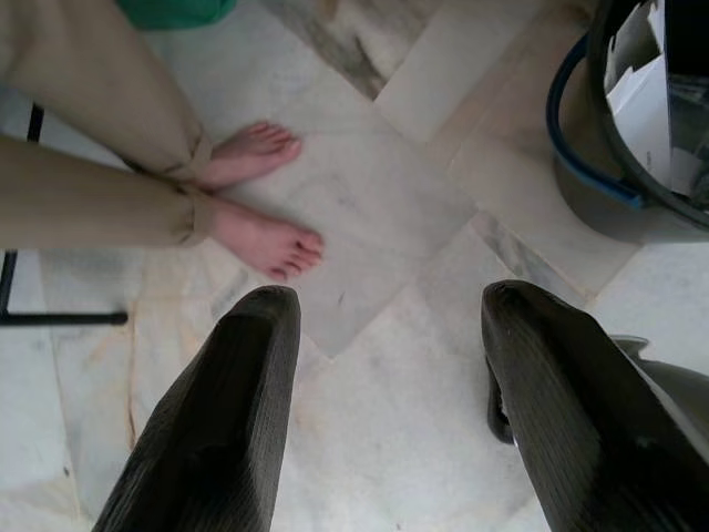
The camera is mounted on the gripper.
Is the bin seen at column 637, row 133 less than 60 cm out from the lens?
Yes.

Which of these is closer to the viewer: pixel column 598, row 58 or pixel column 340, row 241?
pixel column 598, row 58

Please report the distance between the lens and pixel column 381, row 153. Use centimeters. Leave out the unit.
68.1

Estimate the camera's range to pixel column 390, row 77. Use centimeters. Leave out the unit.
69.0

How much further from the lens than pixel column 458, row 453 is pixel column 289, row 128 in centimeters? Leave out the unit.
11.4

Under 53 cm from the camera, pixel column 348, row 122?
No.

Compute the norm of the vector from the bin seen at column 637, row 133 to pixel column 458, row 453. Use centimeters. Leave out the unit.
45.6

